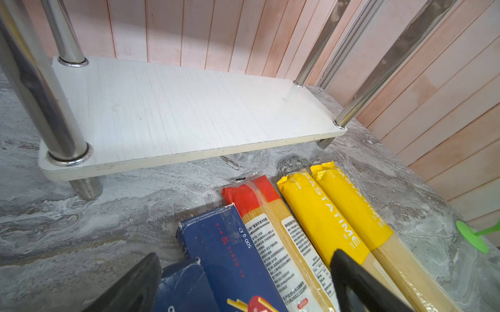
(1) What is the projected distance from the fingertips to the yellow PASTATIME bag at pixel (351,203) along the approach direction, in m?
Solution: 0.188 m.
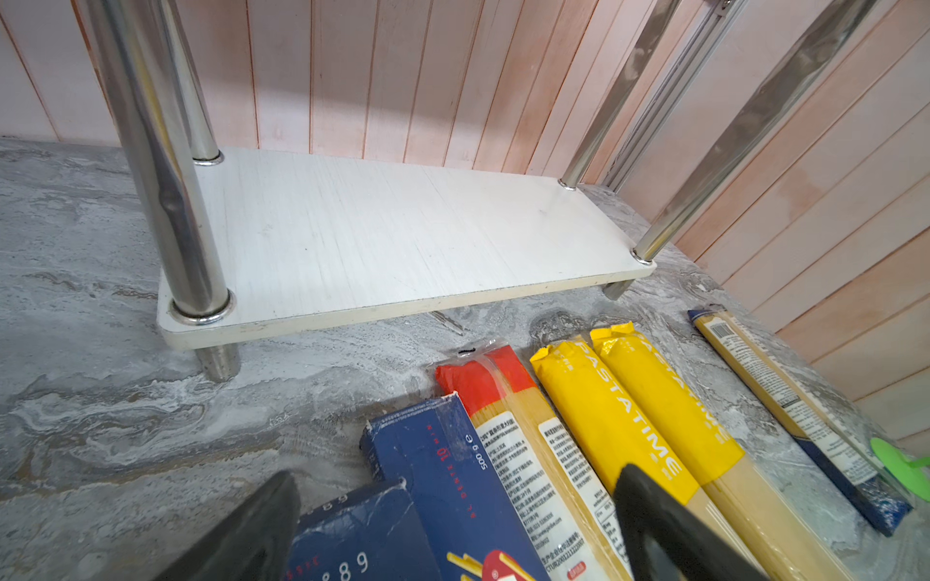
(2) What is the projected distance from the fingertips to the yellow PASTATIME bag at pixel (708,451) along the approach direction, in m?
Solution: 0.146 m.
